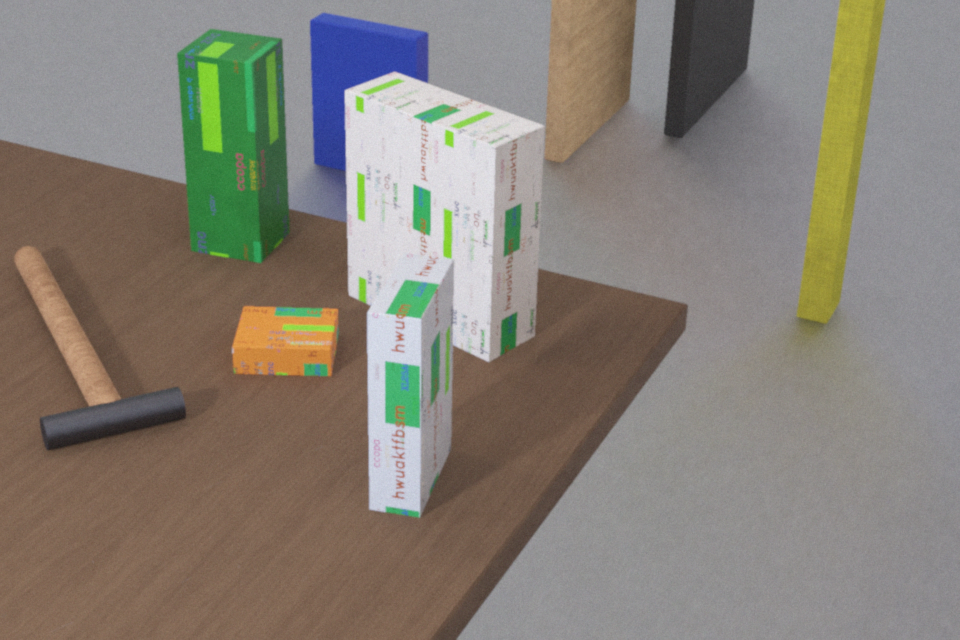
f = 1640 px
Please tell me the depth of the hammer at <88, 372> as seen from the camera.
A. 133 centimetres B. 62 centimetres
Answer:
A.
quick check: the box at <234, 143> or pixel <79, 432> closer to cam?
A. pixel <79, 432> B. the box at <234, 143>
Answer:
A.
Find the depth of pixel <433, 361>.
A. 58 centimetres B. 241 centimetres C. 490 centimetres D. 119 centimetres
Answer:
D.
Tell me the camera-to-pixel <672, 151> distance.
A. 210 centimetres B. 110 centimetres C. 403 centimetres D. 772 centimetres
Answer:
C.
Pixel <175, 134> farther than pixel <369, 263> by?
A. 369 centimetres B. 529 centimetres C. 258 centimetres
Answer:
C.
